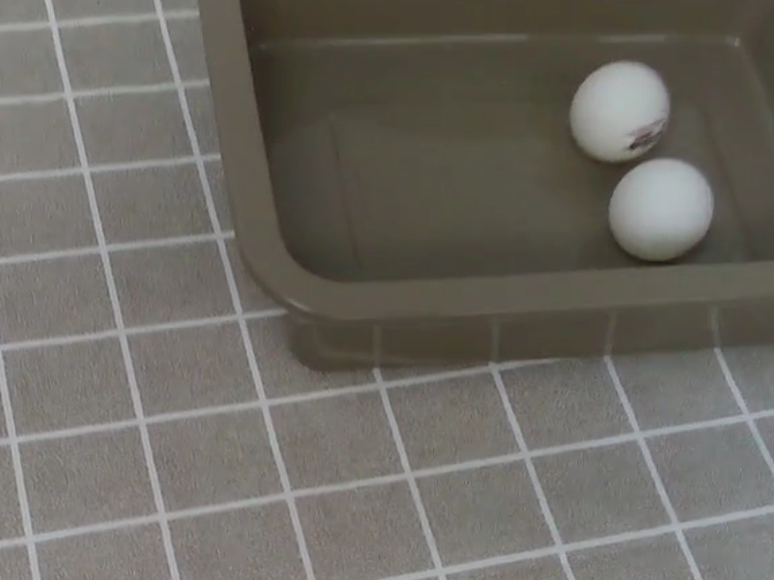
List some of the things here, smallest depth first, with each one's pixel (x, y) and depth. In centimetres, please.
white ball: [660, 209], 48.7 cm
white ball: [620, 109], 50.9 cm

